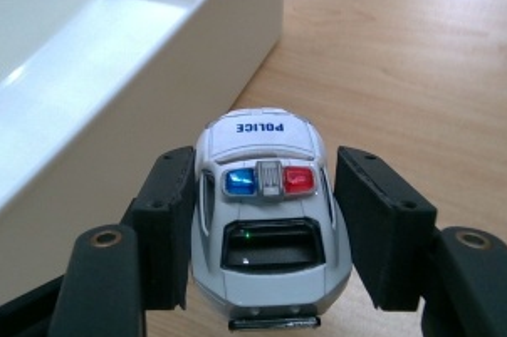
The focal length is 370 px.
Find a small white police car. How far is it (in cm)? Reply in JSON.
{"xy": [271, 254], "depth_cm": 7.7}
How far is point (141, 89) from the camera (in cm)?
13.6
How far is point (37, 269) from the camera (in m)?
0.131
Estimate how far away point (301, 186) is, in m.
0.078
